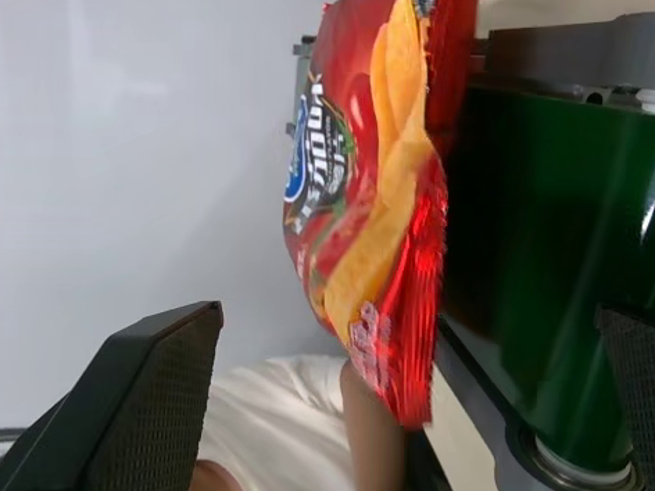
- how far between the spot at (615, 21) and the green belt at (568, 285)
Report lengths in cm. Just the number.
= 5.0
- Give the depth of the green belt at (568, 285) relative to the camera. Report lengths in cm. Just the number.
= 10.5
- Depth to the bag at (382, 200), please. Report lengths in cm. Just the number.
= 12.1
